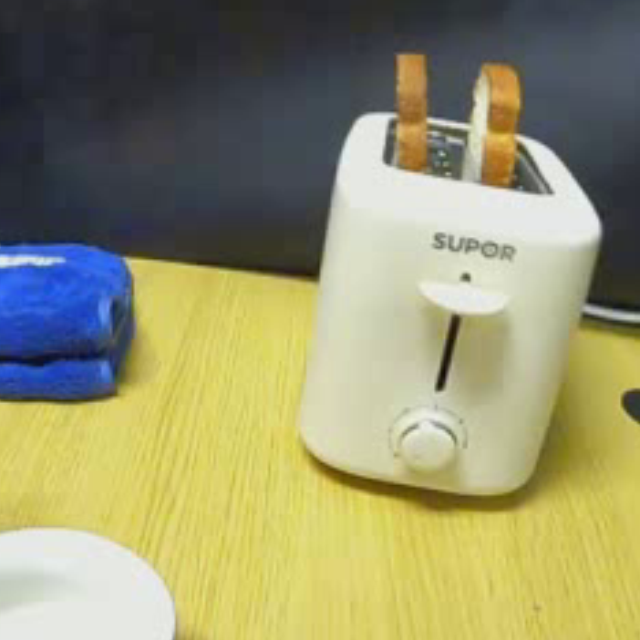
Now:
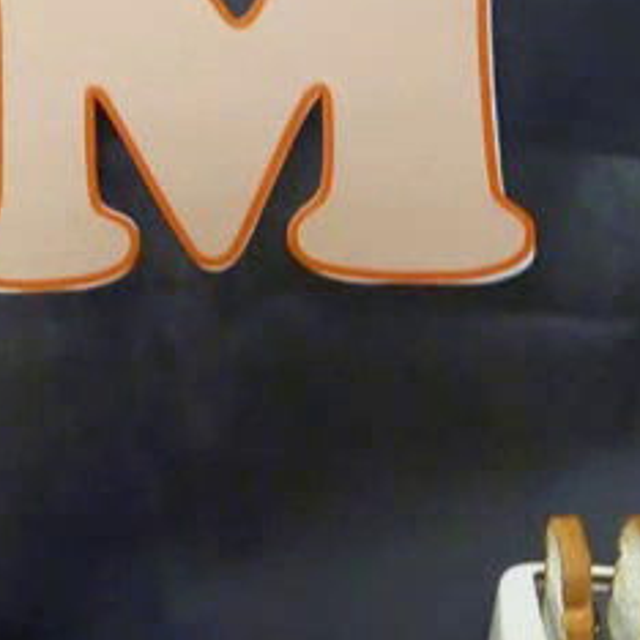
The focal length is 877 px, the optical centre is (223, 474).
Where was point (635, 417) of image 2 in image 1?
[505, 3]
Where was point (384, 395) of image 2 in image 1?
out of view
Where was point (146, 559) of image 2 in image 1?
[24, 129]
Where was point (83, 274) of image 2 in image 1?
out of view
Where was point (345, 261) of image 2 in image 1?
out of view
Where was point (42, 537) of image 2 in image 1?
out of view
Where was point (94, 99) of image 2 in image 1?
out of view
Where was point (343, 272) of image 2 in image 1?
out of view
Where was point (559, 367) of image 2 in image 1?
out of view
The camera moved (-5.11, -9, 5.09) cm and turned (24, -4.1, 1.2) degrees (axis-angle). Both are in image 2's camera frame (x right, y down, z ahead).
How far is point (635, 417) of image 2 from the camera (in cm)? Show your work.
Match in image 1: (505, 3)
Lens distortion: too large to triangulate
Depth ~ 52.7 cm
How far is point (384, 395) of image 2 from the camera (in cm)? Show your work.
Match in image 1: out of view, so can't triangulate
Depth ~ 56.4 cm
